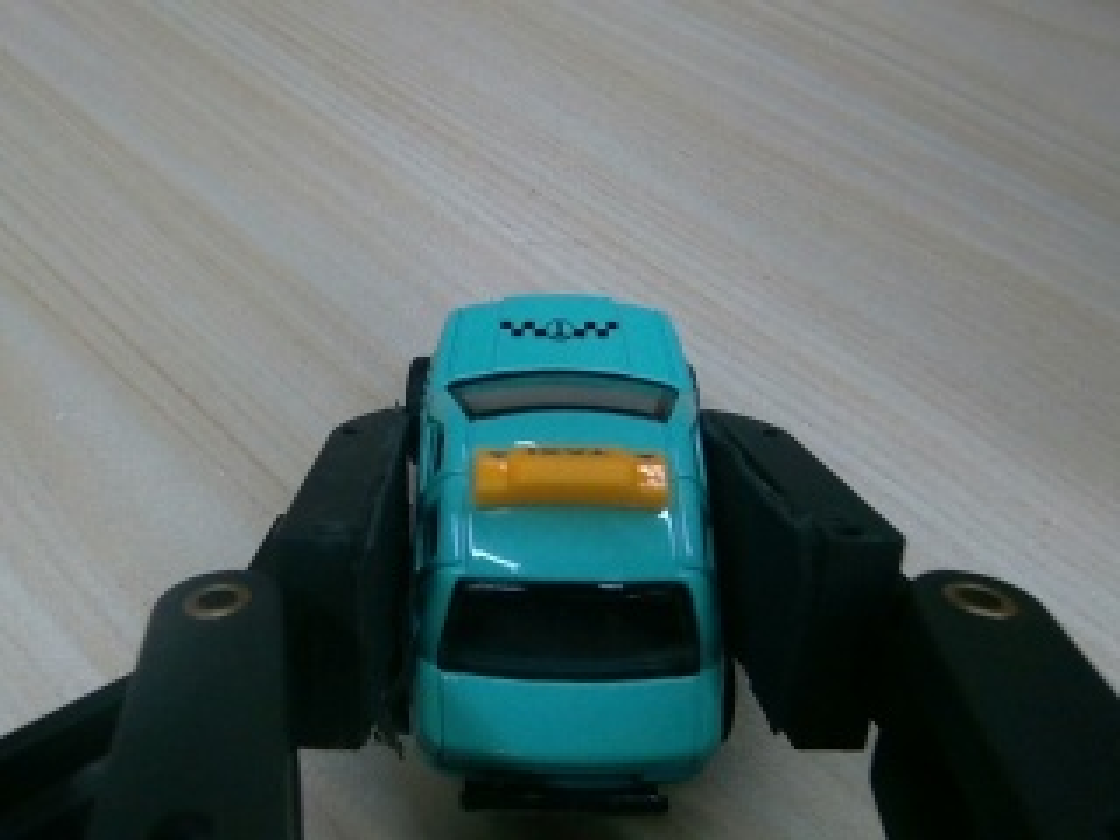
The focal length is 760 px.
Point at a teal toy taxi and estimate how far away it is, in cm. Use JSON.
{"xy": [568, 670], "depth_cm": 7.5}
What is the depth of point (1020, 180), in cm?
14.1
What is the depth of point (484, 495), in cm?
7.9
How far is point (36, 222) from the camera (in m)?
0.144
